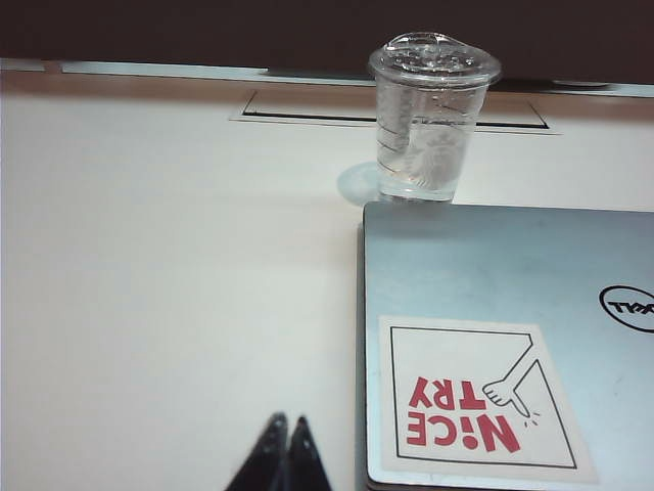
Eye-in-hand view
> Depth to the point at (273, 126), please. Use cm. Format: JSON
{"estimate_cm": 56.4}
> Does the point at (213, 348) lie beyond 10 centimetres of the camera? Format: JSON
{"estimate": true}
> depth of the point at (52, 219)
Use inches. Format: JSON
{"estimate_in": 15.2}
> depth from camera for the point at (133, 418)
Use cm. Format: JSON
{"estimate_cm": 23.6}
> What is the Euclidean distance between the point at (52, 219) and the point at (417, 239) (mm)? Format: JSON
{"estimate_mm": 299}
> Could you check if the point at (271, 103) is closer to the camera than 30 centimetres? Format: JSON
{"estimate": false}
